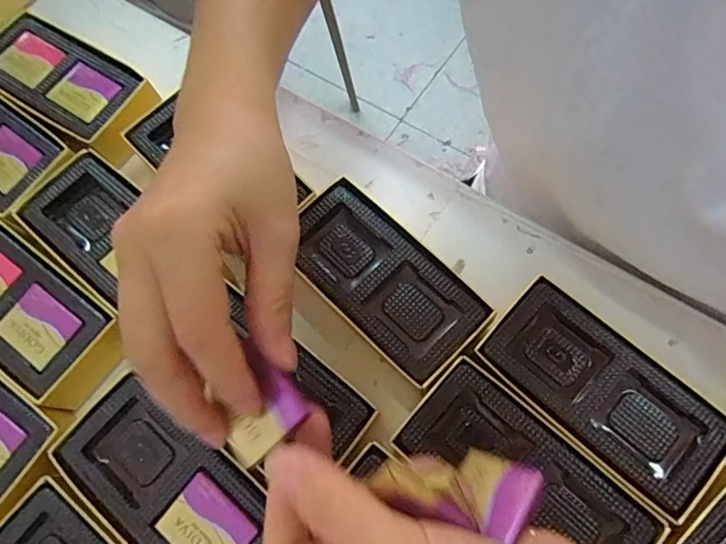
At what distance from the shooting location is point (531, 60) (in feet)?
0.794

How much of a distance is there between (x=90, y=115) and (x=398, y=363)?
0.245m

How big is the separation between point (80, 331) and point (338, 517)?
18.8 cm

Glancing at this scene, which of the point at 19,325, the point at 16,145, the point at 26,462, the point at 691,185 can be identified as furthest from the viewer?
the point at 16,145

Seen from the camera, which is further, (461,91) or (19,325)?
(461,91)

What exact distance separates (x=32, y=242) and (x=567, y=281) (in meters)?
0.302

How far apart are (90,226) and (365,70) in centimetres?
108.2

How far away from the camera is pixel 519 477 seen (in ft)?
0.598

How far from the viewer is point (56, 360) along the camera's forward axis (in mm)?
268

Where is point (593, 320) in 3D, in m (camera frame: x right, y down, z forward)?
(0.116, 0.024, 0.250)

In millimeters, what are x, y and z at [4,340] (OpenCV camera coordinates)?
(-186, 36, 275)

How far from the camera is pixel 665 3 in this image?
0.601ft

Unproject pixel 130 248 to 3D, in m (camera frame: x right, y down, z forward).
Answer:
(-0.075, -0.007, 0.171)

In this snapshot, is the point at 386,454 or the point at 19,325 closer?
the point at 386,454

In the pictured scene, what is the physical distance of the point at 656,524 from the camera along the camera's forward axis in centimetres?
21.4

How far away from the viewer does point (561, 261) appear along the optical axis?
294mm

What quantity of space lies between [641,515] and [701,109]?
0.173 m

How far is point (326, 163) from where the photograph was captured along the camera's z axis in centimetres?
33.2

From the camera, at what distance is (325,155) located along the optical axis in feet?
1.093

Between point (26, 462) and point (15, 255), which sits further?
point (15, 255)

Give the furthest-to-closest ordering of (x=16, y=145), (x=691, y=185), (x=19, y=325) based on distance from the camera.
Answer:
(x=16, y=145) → (x=19, y=325) → (x=691, y=185)

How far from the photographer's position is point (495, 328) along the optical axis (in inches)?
9.88

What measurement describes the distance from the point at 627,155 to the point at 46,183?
1.021 ft
